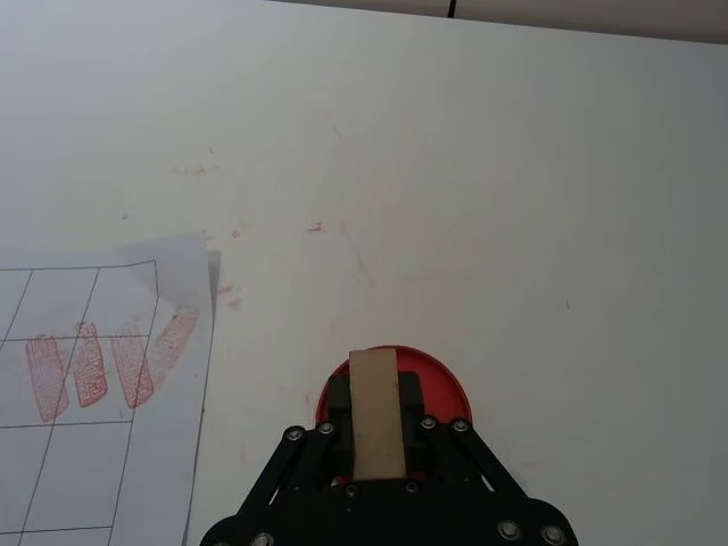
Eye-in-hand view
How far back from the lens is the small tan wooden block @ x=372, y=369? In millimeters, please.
roughly 161 mm

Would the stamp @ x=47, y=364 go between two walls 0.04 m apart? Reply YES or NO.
YES

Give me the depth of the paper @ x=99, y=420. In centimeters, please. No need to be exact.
roughly 20 cm

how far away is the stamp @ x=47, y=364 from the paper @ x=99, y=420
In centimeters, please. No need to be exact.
roughly 4 cm

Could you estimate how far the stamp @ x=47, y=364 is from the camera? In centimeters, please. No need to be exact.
roughly 21 cm

